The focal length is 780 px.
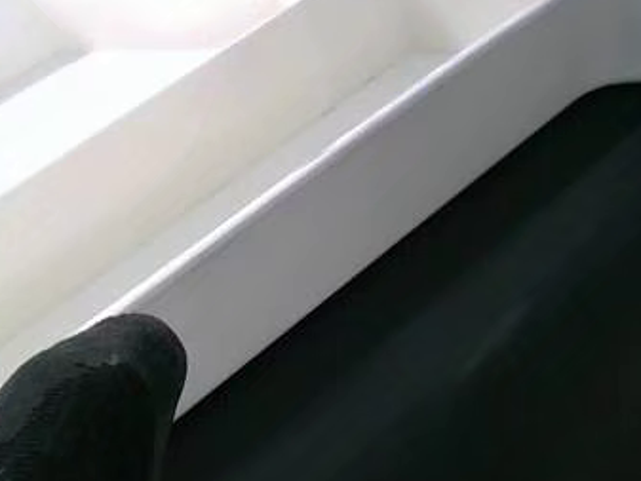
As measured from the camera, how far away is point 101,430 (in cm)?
7.7

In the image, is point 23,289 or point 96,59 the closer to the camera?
point 23,289

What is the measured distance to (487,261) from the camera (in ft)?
0.48

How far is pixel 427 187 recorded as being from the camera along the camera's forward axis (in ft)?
0.48

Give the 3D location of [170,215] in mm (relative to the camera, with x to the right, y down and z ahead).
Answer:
(-32, -5, 169)

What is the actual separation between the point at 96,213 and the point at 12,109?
8.4cm

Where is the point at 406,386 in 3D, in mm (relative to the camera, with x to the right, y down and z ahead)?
(15, 25, 133)

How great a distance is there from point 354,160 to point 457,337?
36mm

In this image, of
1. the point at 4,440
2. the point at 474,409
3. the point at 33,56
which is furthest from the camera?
the point at 33,56

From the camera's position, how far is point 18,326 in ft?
0.52

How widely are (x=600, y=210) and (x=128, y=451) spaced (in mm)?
102

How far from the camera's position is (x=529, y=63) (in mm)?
145

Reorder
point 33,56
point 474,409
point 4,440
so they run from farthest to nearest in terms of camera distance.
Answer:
1. point 33,56
2. point 474,409
3. point 4,440

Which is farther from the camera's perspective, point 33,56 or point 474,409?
point 33,56

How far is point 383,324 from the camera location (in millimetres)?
142

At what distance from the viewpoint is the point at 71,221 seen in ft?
0.51

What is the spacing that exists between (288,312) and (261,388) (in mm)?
14

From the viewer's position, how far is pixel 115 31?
8.82 inches

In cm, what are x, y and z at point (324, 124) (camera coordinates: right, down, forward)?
(0.1, -2.7, 17.9)

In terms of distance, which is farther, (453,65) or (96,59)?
(96,59)

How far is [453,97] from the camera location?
0.14 metres

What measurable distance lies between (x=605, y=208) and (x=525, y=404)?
4.1 cm

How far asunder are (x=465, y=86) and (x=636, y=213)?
42mm
